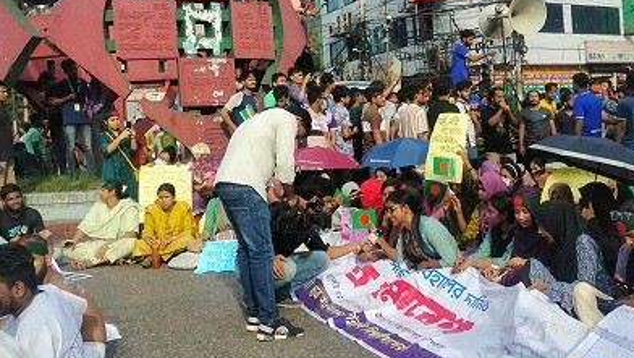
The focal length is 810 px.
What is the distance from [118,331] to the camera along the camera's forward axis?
641cm

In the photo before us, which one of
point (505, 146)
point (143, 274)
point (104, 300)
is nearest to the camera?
point (104, 300)

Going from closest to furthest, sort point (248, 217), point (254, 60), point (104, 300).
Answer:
point (248, 217)
point (104, 300)
point (254, 60)

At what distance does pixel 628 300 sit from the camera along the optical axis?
509 cm

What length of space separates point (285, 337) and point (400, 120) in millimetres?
5733

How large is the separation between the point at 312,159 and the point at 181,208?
173 centimetres

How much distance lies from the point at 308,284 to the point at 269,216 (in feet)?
4.39

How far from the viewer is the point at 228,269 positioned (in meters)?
8.98

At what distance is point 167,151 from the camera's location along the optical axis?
37.5ft

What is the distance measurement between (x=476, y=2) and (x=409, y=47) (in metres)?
4.01

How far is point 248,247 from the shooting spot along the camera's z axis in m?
5.93

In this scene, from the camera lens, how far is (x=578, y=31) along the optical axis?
112ft

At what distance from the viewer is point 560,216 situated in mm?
5840

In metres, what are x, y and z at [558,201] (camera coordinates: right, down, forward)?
(1.79, 0.17, 5.92)

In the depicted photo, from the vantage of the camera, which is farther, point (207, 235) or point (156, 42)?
point (156, 42)

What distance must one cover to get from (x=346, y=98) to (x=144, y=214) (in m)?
3.97

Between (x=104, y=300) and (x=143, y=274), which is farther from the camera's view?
(x=143, y=274)

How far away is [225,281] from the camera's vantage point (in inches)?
329

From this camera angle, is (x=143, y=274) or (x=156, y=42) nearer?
(x=143, y=274)

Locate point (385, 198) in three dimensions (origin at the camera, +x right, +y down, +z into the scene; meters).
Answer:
(0.63, 0.18, 7.39)

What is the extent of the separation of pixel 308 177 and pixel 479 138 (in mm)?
2605

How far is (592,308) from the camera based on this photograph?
5.13 m

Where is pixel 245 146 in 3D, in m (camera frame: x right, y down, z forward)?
(-0.51, -0.23, 5.84)
